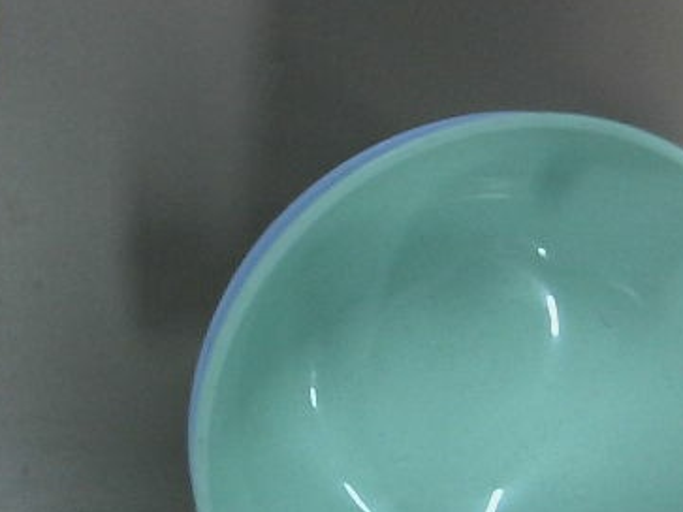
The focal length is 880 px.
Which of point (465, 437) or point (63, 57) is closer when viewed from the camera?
point (63, 57)

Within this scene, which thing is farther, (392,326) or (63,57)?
(392,326)

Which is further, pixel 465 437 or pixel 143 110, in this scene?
pixel 465 437

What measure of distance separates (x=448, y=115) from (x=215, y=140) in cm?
7.3

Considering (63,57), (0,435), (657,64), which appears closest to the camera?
(63,57)

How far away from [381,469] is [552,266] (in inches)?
3.39

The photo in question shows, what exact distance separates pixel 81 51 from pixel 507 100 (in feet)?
0.422

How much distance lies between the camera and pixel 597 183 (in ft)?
0.798

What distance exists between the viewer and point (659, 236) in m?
0.247

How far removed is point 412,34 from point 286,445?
0.131 meters

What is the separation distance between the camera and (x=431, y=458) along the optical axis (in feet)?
0.946

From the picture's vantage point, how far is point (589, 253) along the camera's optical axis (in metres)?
0.261

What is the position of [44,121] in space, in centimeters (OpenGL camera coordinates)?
(-8.4, 3.8, -25.0)

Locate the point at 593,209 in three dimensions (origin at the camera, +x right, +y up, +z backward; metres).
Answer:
(0.071, 0.013, -0.251)

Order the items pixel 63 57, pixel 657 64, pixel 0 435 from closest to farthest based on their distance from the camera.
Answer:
1. pixel 63 57
2. pixel 0 435
3. pixel 657 64

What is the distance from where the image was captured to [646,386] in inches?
10.39

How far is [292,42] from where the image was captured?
0.854 ft

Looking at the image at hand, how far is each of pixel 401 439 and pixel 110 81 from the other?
0.470 ft

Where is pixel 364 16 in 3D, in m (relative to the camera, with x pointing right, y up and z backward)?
(0.007, 0.071, -0.263)

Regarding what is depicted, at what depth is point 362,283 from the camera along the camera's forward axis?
26.9 cm

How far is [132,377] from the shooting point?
0.272m

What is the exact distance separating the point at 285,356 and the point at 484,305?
6.5 centimetres

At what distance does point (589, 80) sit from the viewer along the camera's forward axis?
11.15 inches
